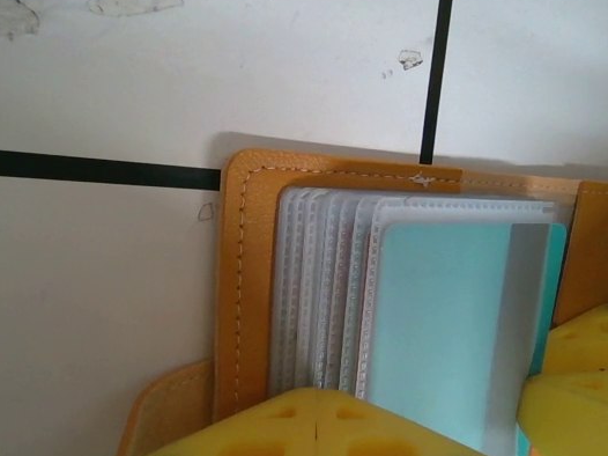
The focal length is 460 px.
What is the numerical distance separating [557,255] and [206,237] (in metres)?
0.083

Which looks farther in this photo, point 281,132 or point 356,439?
point 281,132

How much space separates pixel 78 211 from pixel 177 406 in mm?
41

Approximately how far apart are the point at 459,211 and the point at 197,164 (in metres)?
0.053

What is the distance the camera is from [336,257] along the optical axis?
8.7cm

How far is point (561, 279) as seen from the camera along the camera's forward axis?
0.418 ft

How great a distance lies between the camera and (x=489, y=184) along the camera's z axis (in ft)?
0.370

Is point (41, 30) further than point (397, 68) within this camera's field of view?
No

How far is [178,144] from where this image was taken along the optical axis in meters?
0.082

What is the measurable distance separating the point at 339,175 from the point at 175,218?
33 millimetres

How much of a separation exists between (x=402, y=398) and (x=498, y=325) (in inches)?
1.14

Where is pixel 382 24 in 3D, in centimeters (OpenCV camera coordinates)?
(1.6, -4.3, 9.7)

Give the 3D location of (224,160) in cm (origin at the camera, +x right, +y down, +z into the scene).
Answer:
(-1.5, -1.3, 8.6)

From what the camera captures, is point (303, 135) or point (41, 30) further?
point (303, 135)

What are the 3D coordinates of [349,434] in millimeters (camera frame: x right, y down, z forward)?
(7, 33, 71)

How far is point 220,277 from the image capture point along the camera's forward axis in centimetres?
8.3

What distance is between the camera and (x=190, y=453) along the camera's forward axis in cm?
6.6

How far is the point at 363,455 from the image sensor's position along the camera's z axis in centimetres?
7.0

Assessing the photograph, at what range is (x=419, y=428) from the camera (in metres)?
0.072

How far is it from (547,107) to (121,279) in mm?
116

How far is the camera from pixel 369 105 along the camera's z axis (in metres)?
0.099
